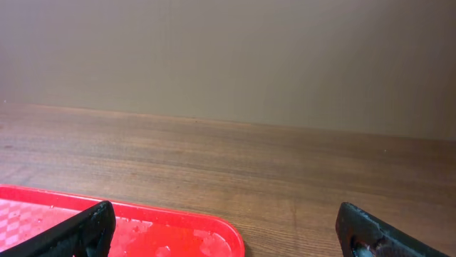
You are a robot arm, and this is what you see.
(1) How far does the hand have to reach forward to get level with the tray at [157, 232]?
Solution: 14.2 centimeters
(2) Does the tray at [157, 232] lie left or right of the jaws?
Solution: left
